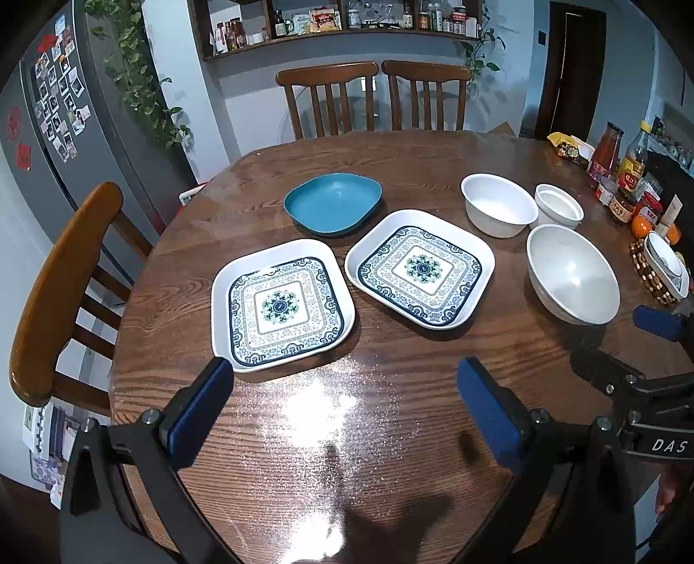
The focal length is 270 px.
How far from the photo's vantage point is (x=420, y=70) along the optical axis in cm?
86.5

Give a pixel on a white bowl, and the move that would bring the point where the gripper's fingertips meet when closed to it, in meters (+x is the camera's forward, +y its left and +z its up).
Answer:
(499, 205), offset (0.214, -0.229, 0.153)

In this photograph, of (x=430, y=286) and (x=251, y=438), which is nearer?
(x=251, y=438)

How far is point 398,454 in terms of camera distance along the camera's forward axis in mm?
182

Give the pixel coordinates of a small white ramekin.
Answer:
[558,206]

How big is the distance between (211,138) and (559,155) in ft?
4.647

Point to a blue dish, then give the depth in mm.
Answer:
(333, 203), 382 mm

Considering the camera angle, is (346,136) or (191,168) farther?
(191,168)

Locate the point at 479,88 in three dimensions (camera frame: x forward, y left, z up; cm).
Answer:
(105.3, -72.8, 108.7)

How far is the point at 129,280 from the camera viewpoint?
1.088 meters

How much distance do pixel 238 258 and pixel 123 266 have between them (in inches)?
49.82

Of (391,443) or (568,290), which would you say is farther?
(568,290)

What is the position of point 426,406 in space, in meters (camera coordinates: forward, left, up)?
(0.206, -0.067, -0.106)

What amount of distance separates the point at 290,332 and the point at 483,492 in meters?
0.238

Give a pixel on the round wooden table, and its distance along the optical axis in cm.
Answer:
[391, 434], 19.4 cm

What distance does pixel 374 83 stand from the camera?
3.347ft

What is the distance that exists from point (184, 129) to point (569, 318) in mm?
1461

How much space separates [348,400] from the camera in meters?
0.215

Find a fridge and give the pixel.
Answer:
[65,108]

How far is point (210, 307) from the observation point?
0.286 meters

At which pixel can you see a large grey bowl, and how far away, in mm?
(573, 274), 252 mm

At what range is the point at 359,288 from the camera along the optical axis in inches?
11.31

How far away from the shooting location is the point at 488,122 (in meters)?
1.224
